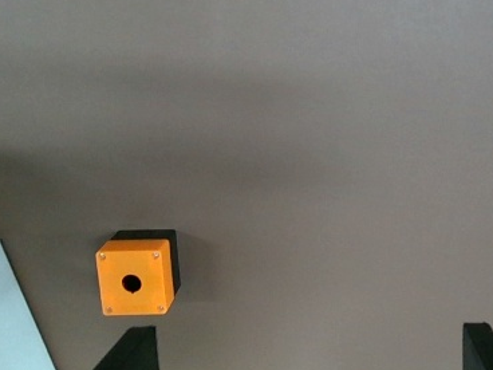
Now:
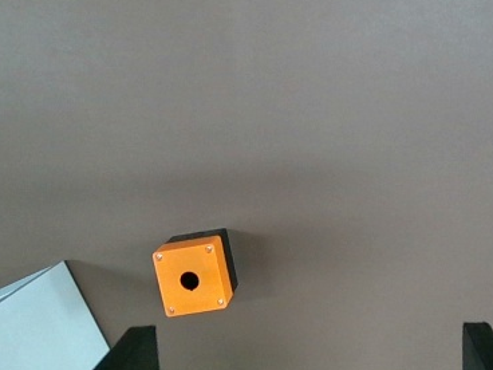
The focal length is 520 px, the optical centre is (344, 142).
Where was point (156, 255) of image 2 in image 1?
[99, 254]
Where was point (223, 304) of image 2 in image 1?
[163, 310]
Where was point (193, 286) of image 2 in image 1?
[135, 288]
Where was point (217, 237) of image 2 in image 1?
[165, 242]
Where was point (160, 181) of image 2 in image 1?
[111, 174]
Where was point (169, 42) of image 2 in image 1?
[138, 33]
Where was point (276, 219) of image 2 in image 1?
[227, 227]
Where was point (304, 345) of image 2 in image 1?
[239, 349]
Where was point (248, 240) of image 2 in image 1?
[196, 243]
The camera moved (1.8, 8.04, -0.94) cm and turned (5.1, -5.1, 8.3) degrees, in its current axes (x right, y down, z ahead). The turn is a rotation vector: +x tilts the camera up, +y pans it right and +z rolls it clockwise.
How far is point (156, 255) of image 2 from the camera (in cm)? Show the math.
Match in image 1: (99, 254)
Lens distortion: small
With the camera's turn undone = (99, 254) rotated by (-5.1, 5.1, -8.3) degrees = (169, 329)
Disparity in y = 329 − 255 = 74 px
Pixels from centre = 329 − 142 = 187 px
Depth = (focal length × move down − pixels from centre × move ahead) ÷ disparity = (520 × 8.04 − 187 × (-0.94)) ÷ 74 = (4180.8 − (-175.78)) ÷ 74 = 4356.58 ÷ 74 = 58.9 cm
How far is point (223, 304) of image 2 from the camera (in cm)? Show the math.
Match in image 1: (163, 310)
Lens distortion: small
With the camera's turn undone = (163, 310) rotated by (-5.1, 5.1, -8.3) degrees = (237, 379)
Disparity in y = 379 − 304 = 75 px
Pixels from centre = 379 − 142 = 237 px
Depth = (focal length × move down − pixels from centre × move ahead) ÷ disparity = (520 × 8.04 − 237 × (-0.94)) ÷ 75 = (4180.8 − (-222.78)) ÷ 75 = 4403.58 ÷ 75 = 58.7 cm
